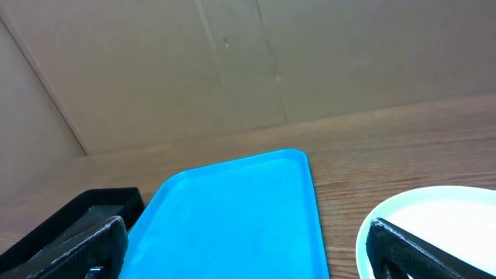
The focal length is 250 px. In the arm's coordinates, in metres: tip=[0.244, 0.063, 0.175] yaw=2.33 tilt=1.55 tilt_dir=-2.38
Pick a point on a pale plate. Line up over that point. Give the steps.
Pale plate: pixel (446, 213)
Where the gripper would land: below the image
Error right in the image ≈ 0.171 m
Error up in the image ≈ 0.138 m
Image right, in the arm's axes = (cos(yaw), sin(yaw)) = (cos(2.33), sin(2.33)) = (-0.688, 0.725)
Image up, in the arm's axes = (-sin(yaw), cos(yaw)) = (-0.725, -0.688)
Move = error right * image right + error up * image up = 0.171 * (-0.688, 0.725) + 0.138 * (-0.725, -0.688) = (-0.218, 0.029) m
Goal = tip + move = (0.244, 0.063) + (-0.218, 0.029) = (0.026, 0.092) m
Length of the move = sqrt((-0.218)^2 + 0.029^2) = 0.220 m
Lined up before moving (within 0.02 m)? 0.220 >= 0.02, so no
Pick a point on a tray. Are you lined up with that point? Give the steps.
Tray: pixel (228, 225)
Where the gripper would land: below the image
Error right in the image ≈ -0.088 m
Error up in the image ≈ 0.208 m
Image right, in the arm's axes = (cos(yaw), sin(yaw)) = (cos(2.33), sin(2.33)) = (-0.688, 0.725)
Image up, in the arm's axes = (-sin(yaw), cos(yaw)) = (-0.725, -0.688)
Move = error right * image right + error up * image up = -0.088 * (-0.688, 0.725) + 0.208 * (-0.725, -0.688) = (-0.090, -0.207) m
Goal = tip + move = (0.244, 0.063) + (-0.090, -0.207) = (0.154, -0.144) m
Length of the move = sqrt((-0.090)^2 + (-0.207)^2) = 0.226 m
Lined up (within 0.02 m)? 0.226 >= 0.02, so no
